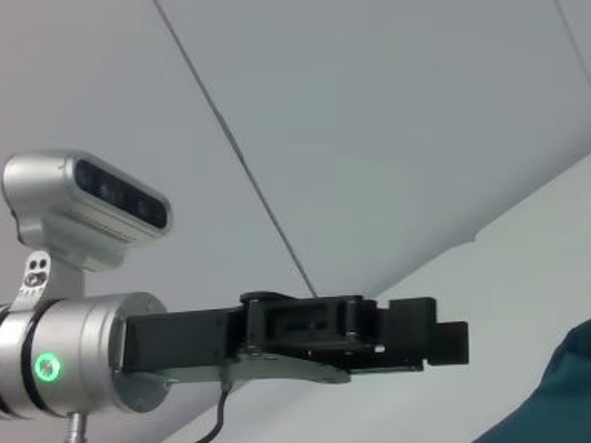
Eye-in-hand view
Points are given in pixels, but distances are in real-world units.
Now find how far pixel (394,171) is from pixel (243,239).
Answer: 16.7 centimetres.
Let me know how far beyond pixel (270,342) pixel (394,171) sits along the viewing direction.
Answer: 51.3 centimetres.
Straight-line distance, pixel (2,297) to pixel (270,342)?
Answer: 46.6 centimetres.
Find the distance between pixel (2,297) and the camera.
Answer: 80.7 centimetres.
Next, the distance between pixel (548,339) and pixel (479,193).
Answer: 33.8 centimetres.
